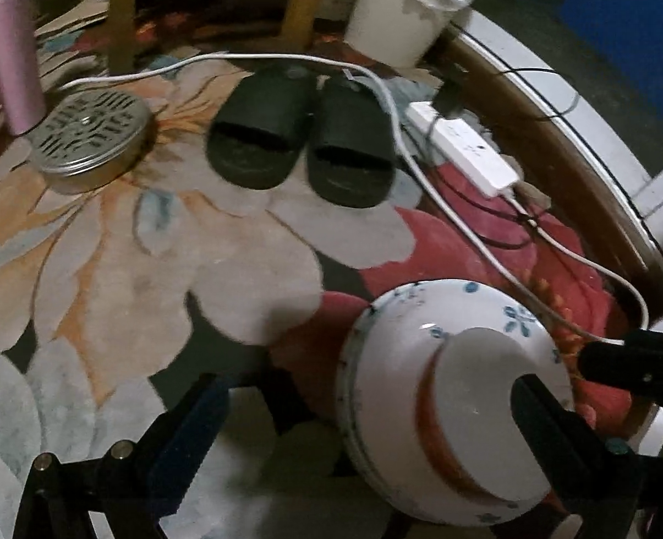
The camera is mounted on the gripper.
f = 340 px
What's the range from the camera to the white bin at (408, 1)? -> 0.432 meters
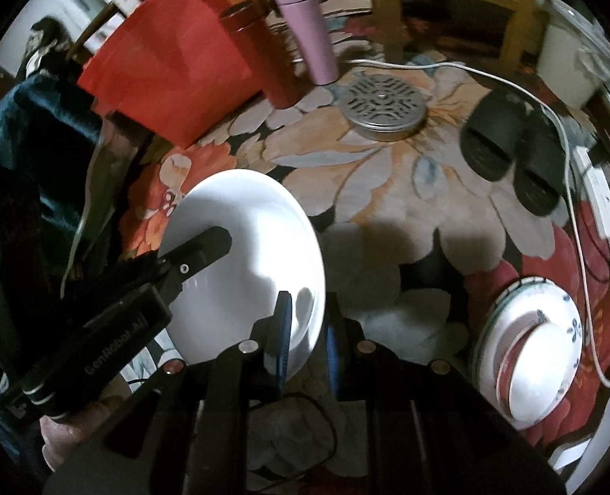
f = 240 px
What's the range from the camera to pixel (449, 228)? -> 0.285 meters
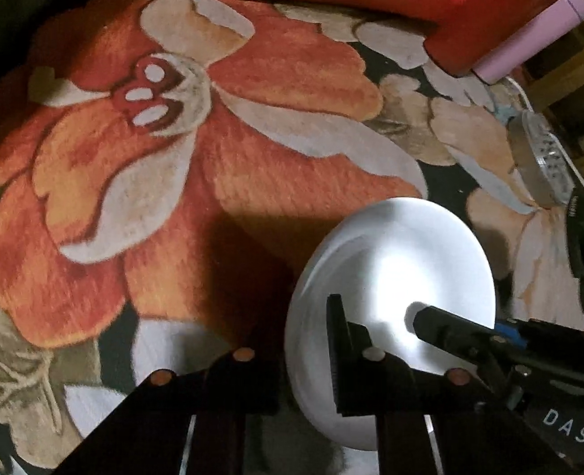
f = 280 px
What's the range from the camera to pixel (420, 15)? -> 0.207 meters
